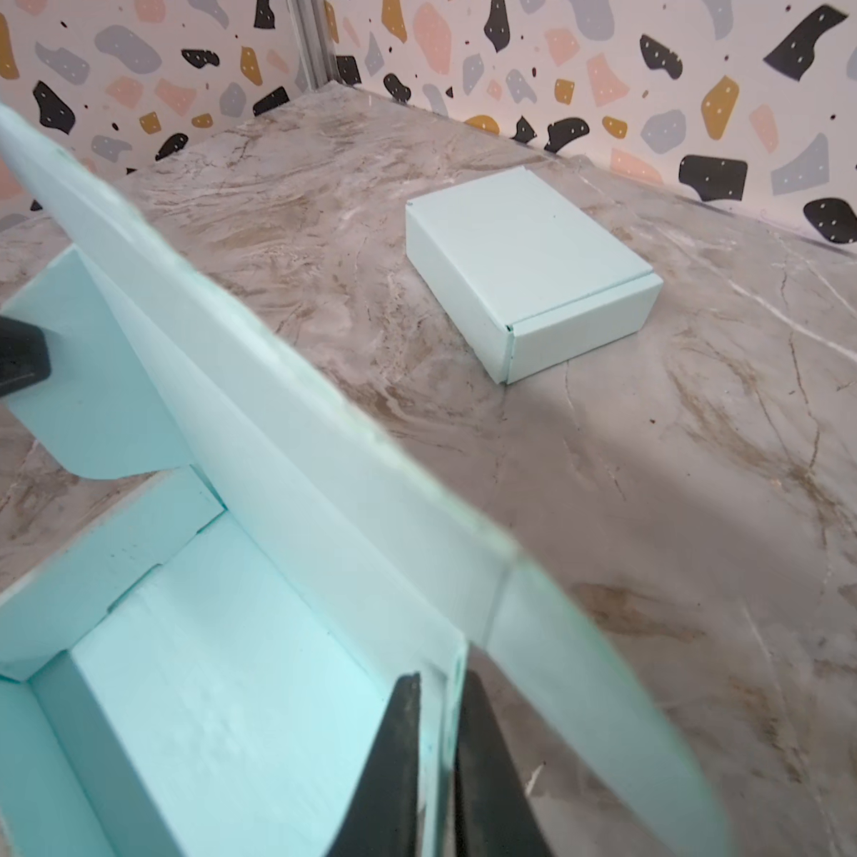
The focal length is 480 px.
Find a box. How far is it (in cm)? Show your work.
Position in the image: (541, 287)
Edge pixels: (450, 315), (591, 219)
Size in the image = √((591 - 450)² + (315 - 219)²) = 171 px
Real size ≈ 11.0 cm
Distance from the camera = focal length × real size / size in the image = 480 × 11.0 / 171 = 30.9 cm
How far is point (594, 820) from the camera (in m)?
0.172
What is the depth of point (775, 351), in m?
0.298
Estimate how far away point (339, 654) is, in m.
0.200
